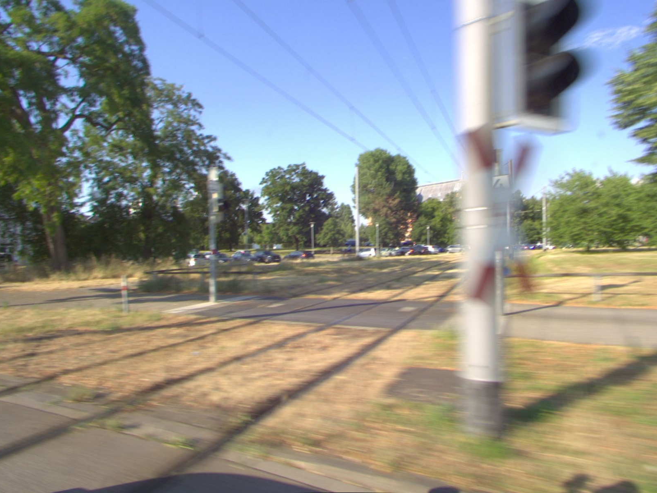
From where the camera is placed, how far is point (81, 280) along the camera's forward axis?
761 inches

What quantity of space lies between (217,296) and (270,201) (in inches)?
2465

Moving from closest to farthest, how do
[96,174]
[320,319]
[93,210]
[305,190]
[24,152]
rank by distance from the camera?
[320,319], [24,152], [96,174], [93,210], [305,190]

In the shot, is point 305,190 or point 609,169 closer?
point 609,169

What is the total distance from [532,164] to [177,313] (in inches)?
366

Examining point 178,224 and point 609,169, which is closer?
point 178,224

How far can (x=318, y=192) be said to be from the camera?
260 ft

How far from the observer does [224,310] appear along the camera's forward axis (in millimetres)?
10902

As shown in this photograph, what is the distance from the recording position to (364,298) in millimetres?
12723

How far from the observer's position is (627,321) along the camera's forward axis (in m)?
7.55

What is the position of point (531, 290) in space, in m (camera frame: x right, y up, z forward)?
(1.69, -0.35, 3.28)

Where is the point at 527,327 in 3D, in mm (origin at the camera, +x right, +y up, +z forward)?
(3751, -1466, 7434)

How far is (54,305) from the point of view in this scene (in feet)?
40.9

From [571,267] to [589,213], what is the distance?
25228mm

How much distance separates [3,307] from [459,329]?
1299 cm

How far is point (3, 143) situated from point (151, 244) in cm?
1405

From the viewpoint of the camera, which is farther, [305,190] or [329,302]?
[305,190]

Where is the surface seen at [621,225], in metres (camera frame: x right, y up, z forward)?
(27.62, 1.92, 37.03)

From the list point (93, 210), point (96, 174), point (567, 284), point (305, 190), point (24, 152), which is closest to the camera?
point (567, 284)

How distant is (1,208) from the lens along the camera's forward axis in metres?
23.8

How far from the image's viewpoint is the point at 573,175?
143 ft

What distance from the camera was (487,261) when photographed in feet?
9.57

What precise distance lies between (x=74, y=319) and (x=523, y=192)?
377 inches
